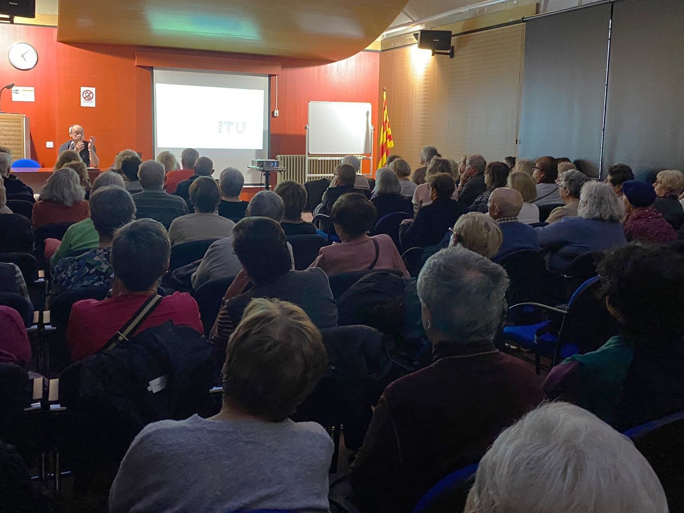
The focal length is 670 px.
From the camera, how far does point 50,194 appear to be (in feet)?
14.9

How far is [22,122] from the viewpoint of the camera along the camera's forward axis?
1127 centimetres

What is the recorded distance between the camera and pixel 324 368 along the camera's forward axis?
59.3 inches

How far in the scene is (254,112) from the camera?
13243 millimetres

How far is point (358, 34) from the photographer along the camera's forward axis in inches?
445

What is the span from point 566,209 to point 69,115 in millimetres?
9660

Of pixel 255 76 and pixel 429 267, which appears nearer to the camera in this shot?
pixel 429 267

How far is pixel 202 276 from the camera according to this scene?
3368 mm

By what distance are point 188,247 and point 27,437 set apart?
1937 millimetres

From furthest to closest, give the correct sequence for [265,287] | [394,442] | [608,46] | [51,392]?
[608,46]
[265,287]
[51,392]
[394,442]

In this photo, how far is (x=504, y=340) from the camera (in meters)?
3.34

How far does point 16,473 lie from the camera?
3.88 feet

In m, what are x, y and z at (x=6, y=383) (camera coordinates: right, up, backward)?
(-0.92, -0.35, -1.84)

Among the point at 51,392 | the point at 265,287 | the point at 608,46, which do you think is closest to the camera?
the point at 51,392

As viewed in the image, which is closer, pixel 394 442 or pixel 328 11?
pixel 394 442

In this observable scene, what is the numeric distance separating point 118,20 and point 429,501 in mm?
10537

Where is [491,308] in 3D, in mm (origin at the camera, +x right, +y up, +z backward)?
(414, -145, -1865)

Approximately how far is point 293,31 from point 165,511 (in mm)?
10710

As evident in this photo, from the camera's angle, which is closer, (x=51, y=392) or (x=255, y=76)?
(x=51, y=392)

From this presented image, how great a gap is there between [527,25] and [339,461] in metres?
8.76

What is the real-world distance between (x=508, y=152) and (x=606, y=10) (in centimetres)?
266

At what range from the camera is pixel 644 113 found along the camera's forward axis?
329 inches

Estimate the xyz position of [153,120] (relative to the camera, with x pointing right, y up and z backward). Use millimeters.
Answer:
(-3491, 2522, -12392)
